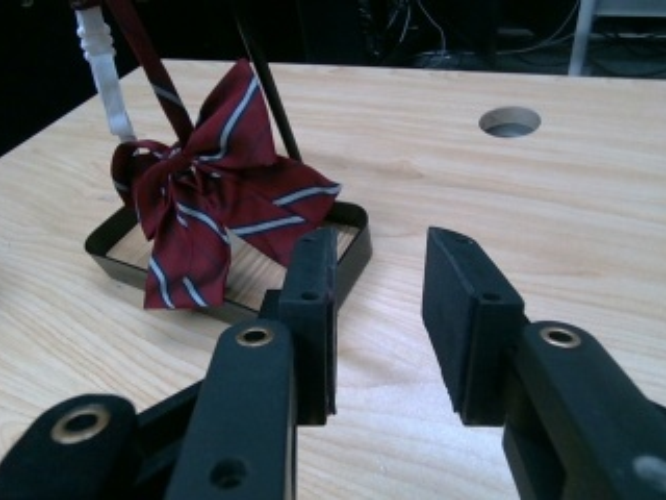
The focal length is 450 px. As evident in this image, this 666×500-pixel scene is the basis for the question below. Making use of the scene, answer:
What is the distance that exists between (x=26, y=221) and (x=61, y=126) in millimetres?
200

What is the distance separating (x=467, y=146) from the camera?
1.202 ft

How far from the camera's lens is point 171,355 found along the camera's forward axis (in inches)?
11.17

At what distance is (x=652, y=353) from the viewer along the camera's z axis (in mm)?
219

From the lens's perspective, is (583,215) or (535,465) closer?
(535,465)

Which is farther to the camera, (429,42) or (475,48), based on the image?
(429,42)

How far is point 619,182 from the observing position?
0.994 feet

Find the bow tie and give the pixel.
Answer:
[207,198]

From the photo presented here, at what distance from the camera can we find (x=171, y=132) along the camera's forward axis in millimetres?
501

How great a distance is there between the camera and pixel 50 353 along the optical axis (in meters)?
0.308

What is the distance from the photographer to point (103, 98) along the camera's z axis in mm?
249

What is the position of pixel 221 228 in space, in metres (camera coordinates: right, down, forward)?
(-0.066, -0.013, 0.271)

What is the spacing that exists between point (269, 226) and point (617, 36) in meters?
1.948

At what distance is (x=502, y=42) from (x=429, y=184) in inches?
71.16

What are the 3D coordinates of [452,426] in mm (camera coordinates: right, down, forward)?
(58, 85, 217)

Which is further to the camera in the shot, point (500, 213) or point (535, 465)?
point (500, 213)

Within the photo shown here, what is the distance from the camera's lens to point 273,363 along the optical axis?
6.5 centimetres

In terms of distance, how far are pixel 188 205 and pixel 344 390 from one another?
0.469 ft
